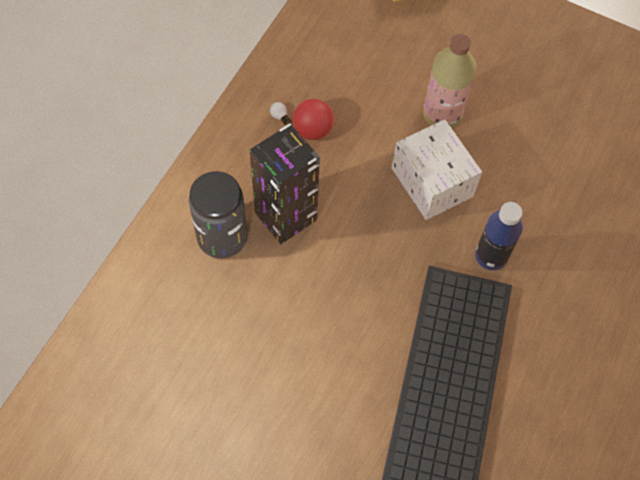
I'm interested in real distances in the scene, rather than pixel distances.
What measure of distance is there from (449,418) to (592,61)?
696 millimetres

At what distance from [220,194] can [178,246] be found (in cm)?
16.6

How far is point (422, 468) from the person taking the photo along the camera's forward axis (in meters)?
1.304

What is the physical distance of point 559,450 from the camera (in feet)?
4.386

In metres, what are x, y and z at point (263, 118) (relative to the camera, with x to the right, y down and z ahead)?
(-0.094, -0.202, 1.562)

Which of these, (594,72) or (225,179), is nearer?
(225,179)

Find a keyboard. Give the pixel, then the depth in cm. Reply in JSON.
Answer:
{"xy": [449, 379], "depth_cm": 136.3}

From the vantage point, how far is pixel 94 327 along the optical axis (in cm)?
139.9

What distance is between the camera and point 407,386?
1357 mm

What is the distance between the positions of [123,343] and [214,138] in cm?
37.4

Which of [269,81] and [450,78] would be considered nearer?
[450,78]

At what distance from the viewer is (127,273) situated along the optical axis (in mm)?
1438

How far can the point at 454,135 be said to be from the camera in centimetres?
146.1

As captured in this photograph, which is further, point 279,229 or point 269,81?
point 269,81

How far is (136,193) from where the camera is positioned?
2.185 m

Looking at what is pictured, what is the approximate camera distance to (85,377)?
136.6 cm

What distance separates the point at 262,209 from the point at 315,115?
0.181m

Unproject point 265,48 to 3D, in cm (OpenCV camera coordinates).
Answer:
(-9.4, -33.1, 162.3)
